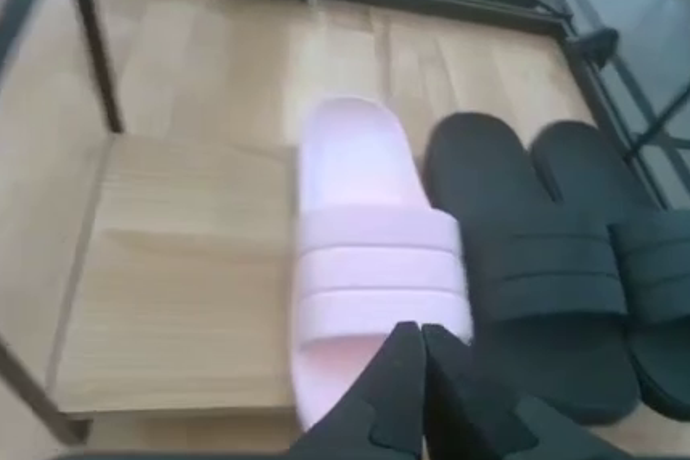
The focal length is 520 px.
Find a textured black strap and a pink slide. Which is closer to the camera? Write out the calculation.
Textured black strap: at (673, 251), depth ≈ 30.4 cm
Pink slide: at (378, 264), depth ≈ 26.3 cm
Comparison: 26.3 < 30.4
Closer: pink slide
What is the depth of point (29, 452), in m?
0.270
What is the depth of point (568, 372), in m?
0.288
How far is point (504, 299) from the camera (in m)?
0.282
